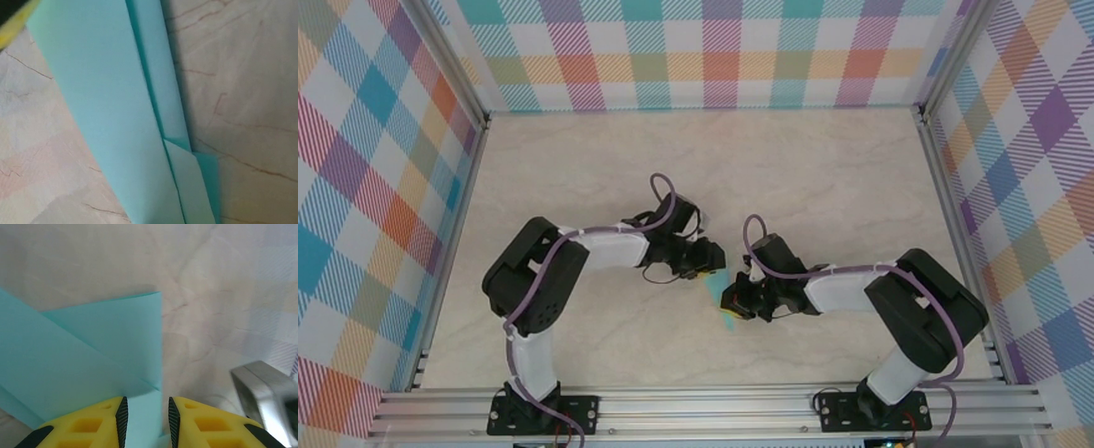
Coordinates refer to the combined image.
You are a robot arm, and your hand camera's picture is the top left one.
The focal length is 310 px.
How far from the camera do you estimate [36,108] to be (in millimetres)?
118

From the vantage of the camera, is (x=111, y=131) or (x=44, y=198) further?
(x=44, y=198)

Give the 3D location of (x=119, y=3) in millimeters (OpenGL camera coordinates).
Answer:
(-6, 22, -65)

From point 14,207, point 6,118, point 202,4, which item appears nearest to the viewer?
point 202,4

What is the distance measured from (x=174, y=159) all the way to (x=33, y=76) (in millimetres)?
65

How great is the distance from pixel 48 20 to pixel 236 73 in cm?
5.5

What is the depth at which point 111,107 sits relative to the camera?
0.079 m

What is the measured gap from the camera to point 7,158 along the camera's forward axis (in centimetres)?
16.9

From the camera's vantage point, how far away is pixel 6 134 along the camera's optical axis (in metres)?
0.156

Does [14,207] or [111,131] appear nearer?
[111,131]

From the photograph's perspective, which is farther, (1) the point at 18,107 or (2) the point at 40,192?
(2) the point at 40,192

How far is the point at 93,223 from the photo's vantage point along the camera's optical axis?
0.392 ft

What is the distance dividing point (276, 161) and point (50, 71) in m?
0.074

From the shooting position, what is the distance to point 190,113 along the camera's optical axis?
0.211ft

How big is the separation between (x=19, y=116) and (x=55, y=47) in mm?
58

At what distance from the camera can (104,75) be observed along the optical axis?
77 mm

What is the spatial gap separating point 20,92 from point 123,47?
2.86 inches

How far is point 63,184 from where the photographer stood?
0.415ft

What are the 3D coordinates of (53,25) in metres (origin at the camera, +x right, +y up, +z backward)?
(-0.025, 0.023, -0.084)

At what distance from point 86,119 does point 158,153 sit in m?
0.028

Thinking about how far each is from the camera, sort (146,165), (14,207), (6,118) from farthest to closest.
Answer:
(14,207) → (6,118) → (146,165)

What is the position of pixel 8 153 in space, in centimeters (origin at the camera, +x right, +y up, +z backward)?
(-7.6, -2.2, -16.6)

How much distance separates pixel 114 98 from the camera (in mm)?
77
